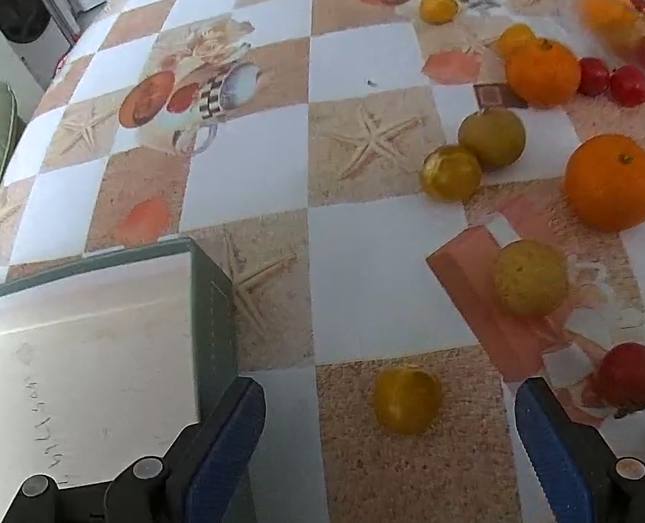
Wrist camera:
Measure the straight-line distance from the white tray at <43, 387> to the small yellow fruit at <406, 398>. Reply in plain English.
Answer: As the crow flies, the white tray at <43, 387> to the small yellow fruit at <406, 398> is 16.3 centimeters.
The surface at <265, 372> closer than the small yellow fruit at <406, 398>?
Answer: No.
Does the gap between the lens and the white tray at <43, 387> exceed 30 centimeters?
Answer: No.
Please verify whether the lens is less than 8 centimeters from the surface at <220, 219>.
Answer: No.
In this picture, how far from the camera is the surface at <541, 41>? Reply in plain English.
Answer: In camera coordinates, the surface at <541, 41> has a depth of 15.8 centimeters.
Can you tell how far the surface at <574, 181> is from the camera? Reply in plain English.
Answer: The distance between the lens and the surface at <574, 181> is 13.6 centimeters.
